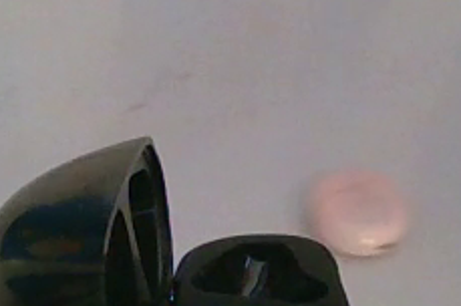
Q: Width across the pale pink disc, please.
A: ~4.9 centimetres
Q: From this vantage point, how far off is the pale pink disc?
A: ~38.4 centimetres
